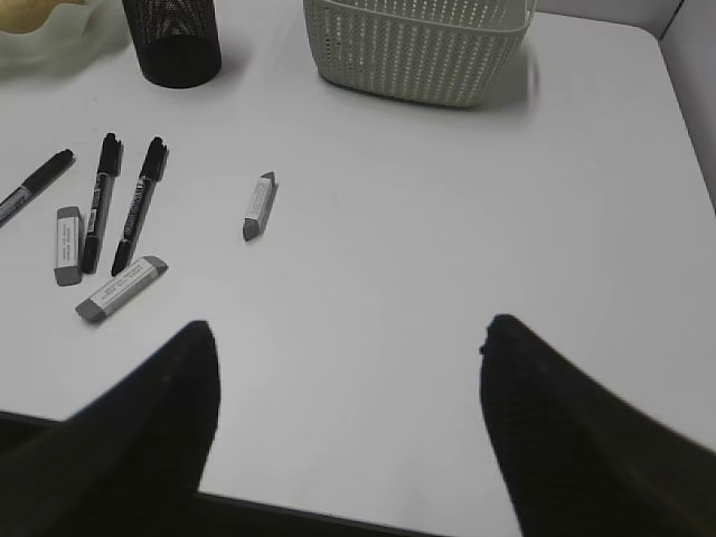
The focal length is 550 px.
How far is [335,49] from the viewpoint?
0.485m

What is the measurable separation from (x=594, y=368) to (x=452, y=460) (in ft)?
0.384

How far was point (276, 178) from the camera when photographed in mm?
443

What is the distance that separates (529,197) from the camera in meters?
0.452

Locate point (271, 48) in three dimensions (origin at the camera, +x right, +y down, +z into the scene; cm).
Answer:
(-8.9, -19.9, 55.0)

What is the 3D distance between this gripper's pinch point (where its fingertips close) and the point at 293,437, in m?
0.220

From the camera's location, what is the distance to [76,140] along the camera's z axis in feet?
1.478

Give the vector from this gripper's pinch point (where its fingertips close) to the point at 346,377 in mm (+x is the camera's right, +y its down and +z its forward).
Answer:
(-8, 56, 224)

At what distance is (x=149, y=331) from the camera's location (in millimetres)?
354

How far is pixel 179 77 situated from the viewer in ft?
1.616

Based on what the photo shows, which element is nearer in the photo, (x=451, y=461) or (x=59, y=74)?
(x=451, y=461)

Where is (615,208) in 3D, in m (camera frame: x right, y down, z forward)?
(0.208, -0.032, 0.452)

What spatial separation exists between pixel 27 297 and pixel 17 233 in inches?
2.26

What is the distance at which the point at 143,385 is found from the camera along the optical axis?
8.9 centimetres

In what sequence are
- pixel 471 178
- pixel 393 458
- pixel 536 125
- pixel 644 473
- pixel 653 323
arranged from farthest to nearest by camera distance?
1. pixel 536 125
2. pixel 471 178
3. pixel 653 323
4. pixel 393 458
5. pixel 644 473

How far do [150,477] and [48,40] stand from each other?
52.1cm

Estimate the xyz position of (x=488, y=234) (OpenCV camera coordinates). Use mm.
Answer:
(99, -10, 425)

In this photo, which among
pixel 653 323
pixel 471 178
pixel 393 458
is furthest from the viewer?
pixel 471 178

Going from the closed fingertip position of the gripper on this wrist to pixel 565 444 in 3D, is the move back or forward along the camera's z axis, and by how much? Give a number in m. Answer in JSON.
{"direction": "back", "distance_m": 0.039}

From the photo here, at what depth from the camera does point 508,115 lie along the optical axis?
516mm

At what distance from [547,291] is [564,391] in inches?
12.78

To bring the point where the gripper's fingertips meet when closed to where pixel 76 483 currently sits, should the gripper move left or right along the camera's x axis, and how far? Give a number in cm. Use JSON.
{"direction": "left", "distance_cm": 3.2}

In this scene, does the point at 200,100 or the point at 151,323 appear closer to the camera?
the point at 151,323

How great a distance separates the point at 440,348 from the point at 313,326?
0.085 m

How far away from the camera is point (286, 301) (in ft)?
1.228

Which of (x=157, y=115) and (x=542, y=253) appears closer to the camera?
(x=542, y=253)

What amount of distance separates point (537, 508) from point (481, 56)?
427mm
